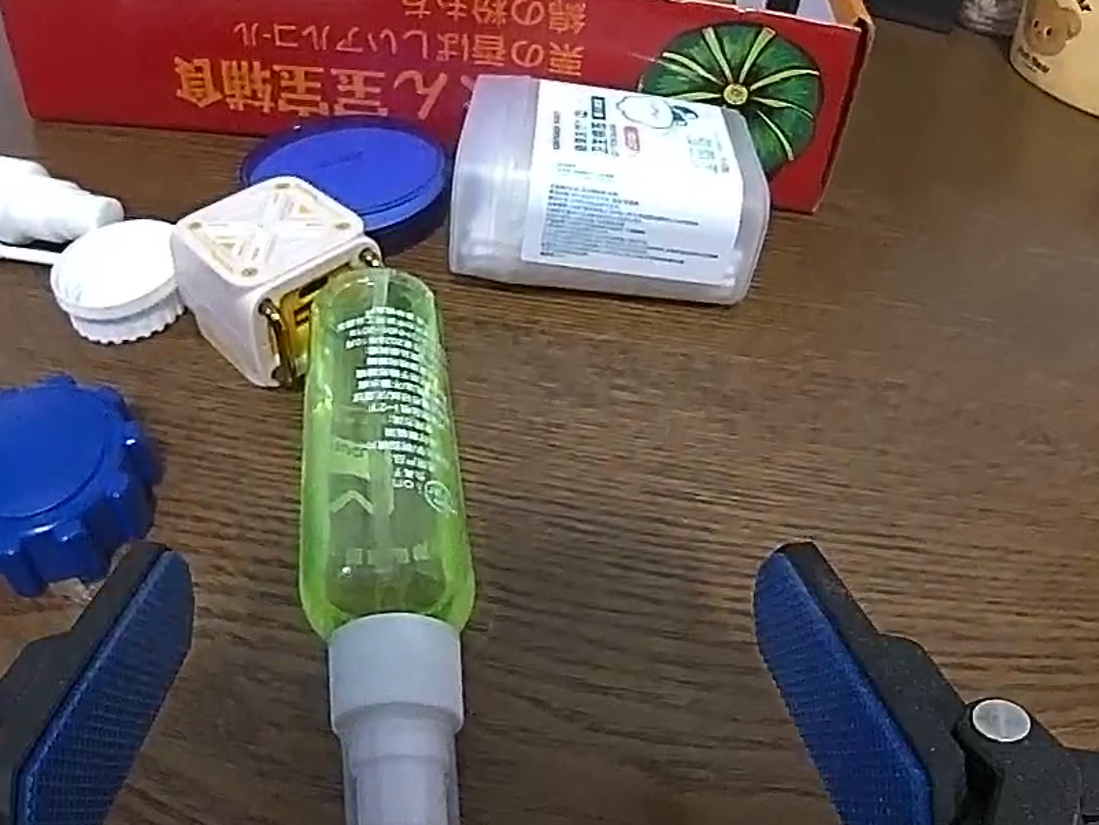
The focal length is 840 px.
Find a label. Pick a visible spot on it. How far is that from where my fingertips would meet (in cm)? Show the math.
Where the fingertips would meet: at (482, 550), depth ≈ 12.9 cm
Label: at (603, 199), depth ≈ 20.8 cm
Forward = object depth - fingertip depth = 20.8 - 12.9 = 7.9 cm
Right of the fingertips ≈ 3.1 cm
Down from the fingertips ≈ -6.7 cm
Total distance = √(forward² + right² + down²) = √(7.9² + 3.1² + (-6.7)²) = 10.8 cm
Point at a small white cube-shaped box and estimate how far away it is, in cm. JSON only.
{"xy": [269, 267], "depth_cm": 19.1}
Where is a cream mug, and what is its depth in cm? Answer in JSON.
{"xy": [1091, 47], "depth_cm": 34.9}
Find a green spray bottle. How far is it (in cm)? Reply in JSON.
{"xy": [383, 446], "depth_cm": 15.4}
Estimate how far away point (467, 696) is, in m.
0.146
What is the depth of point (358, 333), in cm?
17.6
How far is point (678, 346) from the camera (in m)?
0.221
